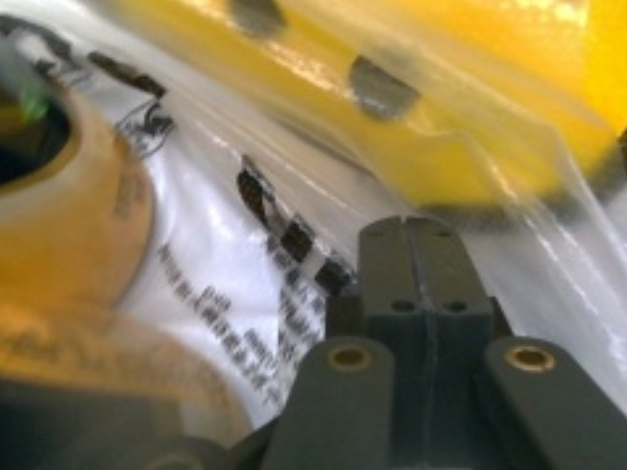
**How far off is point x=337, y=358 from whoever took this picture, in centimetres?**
Its depth is about 7.4 centimetres.

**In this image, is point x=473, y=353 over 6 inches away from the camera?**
Nope.

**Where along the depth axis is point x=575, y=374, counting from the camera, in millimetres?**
That's 67 millimetres.

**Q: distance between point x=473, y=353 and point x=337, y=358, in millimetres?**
I get 20 millimetres.

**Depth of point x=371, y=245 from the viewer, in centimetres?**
That's 10.1 centimetres.

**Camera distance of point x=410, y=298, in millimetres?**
Around 83 millimetres.

